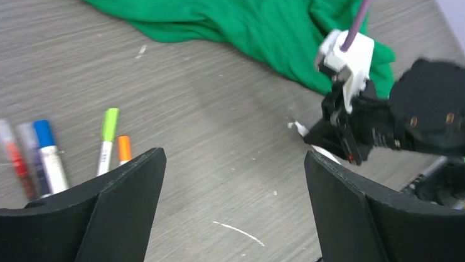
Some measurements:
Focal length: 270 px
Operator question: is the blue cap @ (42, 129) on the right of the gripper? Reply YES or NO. NO
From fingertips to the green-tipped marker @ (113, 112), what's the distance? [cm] 23.4 centimetres
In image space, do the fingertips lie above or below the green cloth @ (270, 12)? below
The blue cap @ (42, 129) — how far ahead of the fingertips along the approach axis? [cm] 10.3 centimetres
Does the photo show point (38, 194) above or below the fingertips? below
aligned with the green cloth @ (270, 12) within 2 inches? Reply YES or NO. NO
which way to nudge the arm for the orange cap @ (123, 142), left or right left
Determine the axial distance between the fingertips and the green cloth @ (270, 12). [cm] 32.6 centimetres
